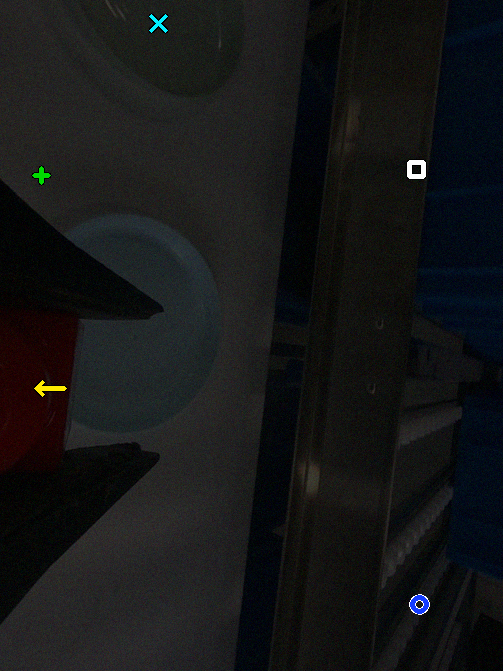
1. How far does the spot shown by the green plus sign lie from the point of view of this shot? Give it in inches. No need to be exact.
12 in
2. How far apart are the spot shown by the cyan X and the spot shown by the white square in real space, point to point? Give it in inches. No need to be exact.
10 in
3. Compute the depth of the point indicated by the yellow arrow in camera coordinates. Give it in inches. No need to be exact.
3 in
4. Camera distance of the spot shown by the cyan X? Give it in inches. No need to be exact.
14 in
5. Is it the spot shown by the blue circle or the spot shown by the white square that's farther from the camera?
The spot shown by the blue circle
